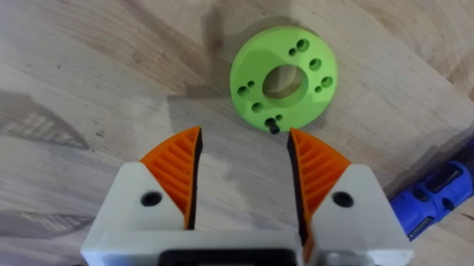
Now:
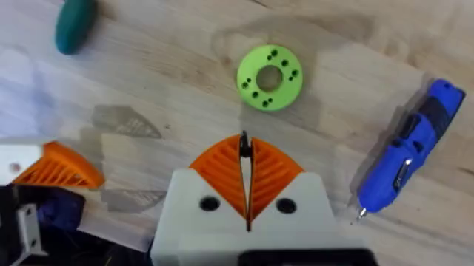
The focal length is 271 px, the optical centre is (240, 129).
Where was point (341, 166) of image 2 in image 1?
hidden
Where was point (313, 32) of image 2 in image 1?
[365, 27]
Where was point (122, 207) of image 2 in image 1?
[21, 232]
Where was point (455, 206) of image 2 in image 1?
[441, 248]
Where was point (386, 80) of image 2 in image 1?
[434, 112]
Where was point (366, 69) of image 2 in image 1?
[416, 94]
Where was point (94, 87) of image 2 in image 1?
out of view
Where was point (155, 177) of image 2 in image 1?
[76, 199]
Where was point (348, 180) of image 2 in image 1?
hidden
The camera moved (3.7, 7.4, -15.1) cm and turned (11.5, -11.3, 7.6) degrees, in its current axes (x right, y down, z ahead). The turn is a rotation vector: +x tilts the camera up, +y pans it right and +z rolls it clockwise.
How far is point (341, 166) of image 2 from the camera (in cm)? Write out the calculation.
Same point in image 1: hidden, so can't triangulate
Estimated depth ≈ 42.8 cm
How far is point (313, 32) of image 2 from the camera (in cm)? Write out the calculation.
Same point in image 1: (365, 27)
Lens distortion: small
With the camera's turn undone = (365, 27) rotated by (-11.5, 11.3, -7.6) degrees = (414, 58)
Shift in x = 414 − 313 = 101 px
Pixels from centre = 414 − 240 = 174 px
Depth = (focal length × move right − pixels from centre × move ahead) ÷ shift = (271 × 3.7 − 174 × (-15.1)) ÷ 101 = (1002.7 − (-2627.4)) ÷ 101 = 3630.1 ÷ 101 = 35.9 cm
